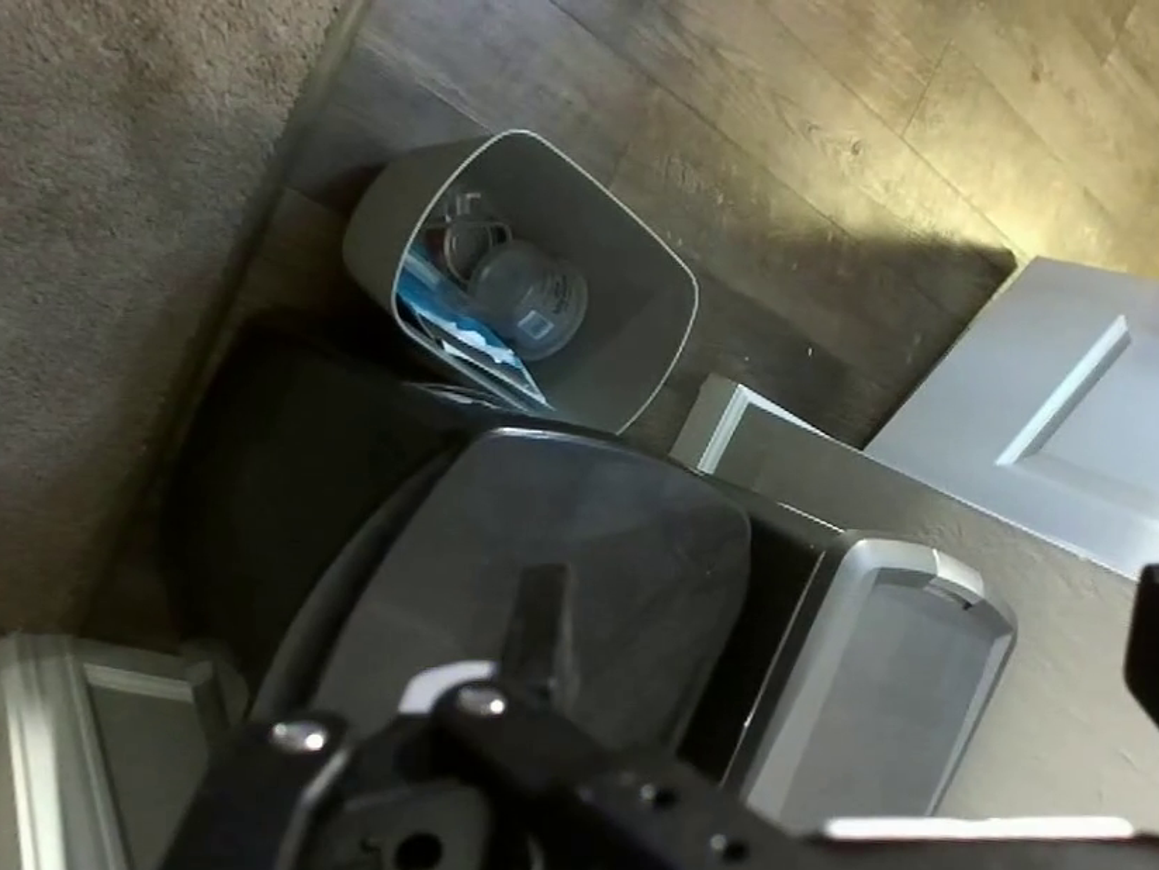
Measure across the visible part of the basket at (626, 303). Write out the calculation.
True span ≈ 33.8 cm
Edge pixels: (390, 163), (654, 395)
Span in pixels = √((654 - 390)² + (395 - 163)²) = 351 px
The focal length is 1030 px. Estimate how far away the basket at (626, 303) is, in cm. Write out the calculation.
Depth = focal length · true span / span in pixels = 1030 · 33.8 / 351 = 99.2 cm
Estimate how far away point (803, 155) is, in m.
1.319
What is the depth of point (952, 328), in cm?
159.2
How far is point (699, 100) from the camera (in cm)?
121.4
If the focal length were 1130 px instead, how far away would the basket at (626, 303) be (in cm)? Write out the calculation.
Depth = focal length · true span / span in pixels = 1130 · 33.8 / 351 = 108.8 cm
